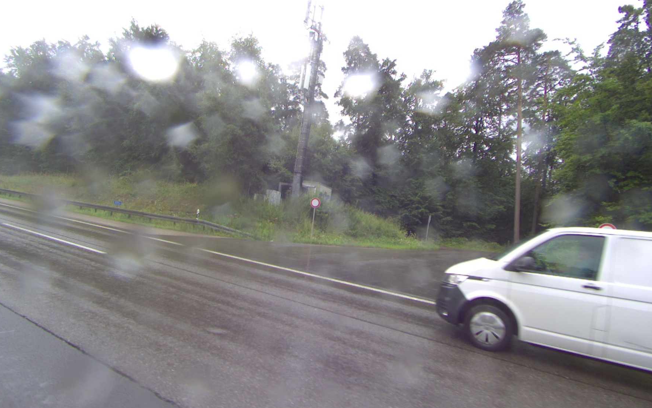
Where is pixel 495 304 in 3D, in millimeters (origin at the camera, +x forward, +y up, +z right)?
(5341, -1410, 2468)

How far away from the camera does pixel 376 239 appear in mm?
28241

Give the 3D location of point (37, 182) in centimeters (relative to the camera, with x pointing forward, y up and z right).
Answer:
(3411, 197, -2741)

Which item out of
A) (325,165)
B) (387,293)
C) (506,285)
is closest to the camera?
(506,285)

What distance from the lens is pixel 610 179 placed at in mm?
18451

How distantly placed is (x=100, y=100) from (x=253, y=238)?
1040 inches

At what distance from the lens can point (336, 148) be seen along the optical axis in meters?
42.9

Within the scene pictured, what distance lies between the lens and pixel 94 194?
28767 mm

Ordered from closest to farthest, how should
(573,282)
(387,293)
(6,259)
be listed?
(573,282), (6,259), (387,293)

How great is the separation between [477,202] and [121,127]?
1685 inches

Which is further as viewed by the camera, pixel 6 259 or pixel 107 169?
pixel 107 169

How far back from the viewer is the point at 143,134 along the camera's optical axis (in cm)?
3200

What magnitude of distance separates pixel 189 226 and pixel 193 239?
110cm

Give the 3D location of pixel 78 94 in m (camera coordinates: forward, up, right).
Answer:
(34.76, 10.07, -23.64)

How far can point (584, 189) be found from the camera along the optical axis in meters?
18.4

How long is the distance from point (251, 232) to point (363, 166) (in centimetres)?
2980

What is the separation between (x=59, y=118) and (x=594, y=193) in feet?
164

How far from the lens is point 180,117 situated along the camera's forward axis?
31.8 metres

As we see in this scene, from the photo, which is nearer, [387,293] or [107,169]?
[387,293]

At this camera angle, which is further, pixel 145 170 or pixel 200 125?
pixel 145 170

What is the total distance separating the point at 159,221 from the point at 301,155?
43.1 ft

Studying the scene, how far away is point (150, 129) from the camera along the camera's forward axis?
32.1 m

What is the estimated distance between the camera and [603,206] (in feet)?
65.5
